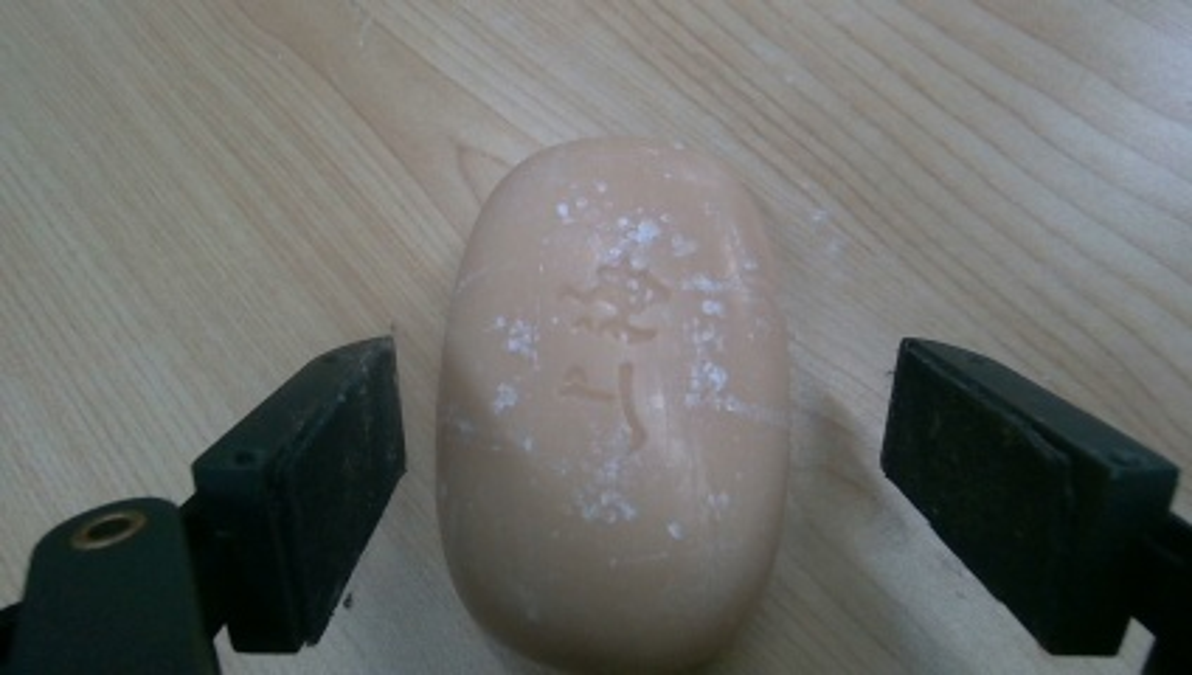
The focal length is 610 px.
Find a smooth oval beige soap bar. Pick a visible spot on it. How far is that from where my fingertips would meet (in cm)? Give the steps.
Where the fingertips would meet: at (643, 372), depth ≈ 11.2 cm
Smooth oval beige soap bar: at (614, 397), depth ≈ 9.0 cm
Forward = object depth − fingertip depth = 9.0 − 11.2 = -2.2 cm
Right of the fingertips ≈ -0.6 cm
Down from the fingertips ≈ 0.2 cm
Total distance = √(forward² + right² + down²) = √((-2.2)² + (-0.6)² + 0.2²) = 2.3 cm
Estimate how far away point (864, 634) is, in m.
0.10
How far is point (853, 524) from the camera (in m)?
0.11
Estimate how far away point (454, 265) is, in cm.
13.0
